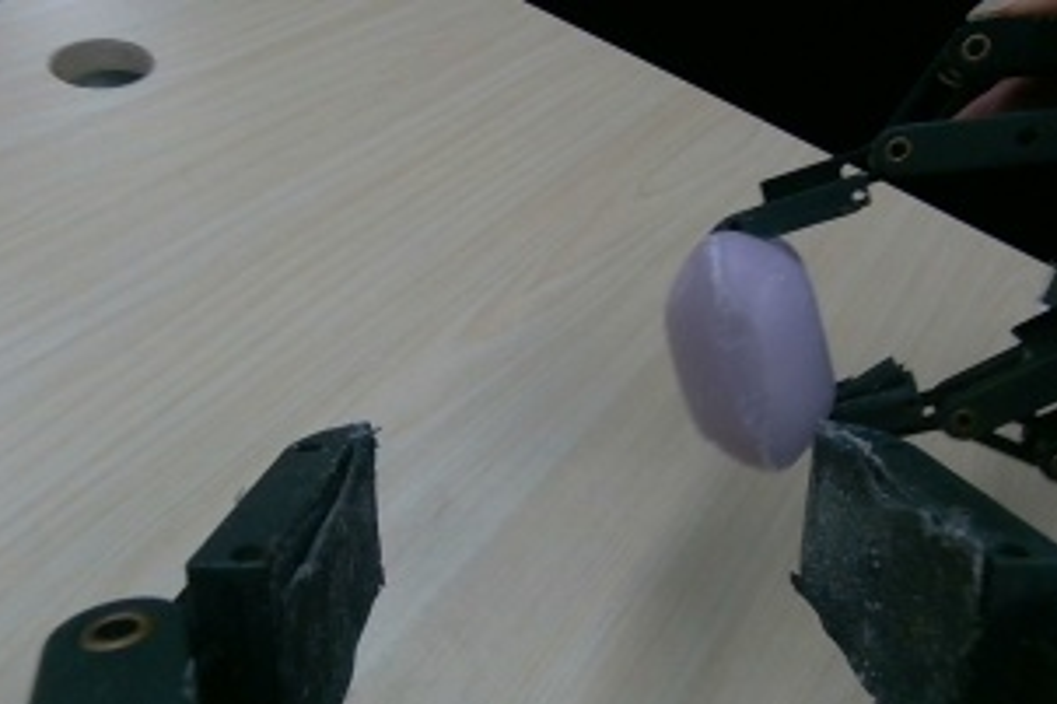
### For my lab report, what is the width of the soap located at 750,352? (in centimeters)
3.2cm

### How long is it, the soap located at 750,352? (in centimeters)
5.1cm

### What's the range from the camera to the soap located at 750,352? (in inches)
6.1in

